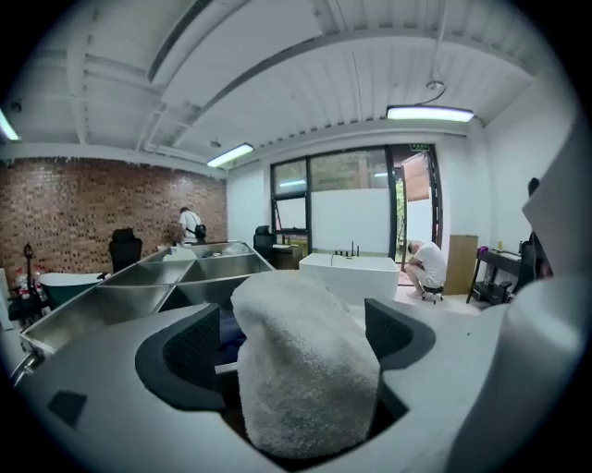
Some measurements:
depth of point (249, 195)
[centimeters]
348.2 cm

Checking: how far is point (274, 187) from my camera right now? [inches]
134.5 in

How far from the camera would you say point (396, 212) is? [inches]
94.0 in

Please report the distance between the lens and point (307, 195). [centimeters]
304.3 cm

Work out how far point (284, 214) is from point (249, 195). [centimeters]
107.9 cm

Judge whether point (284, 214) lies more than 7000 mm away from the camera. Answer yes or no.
no

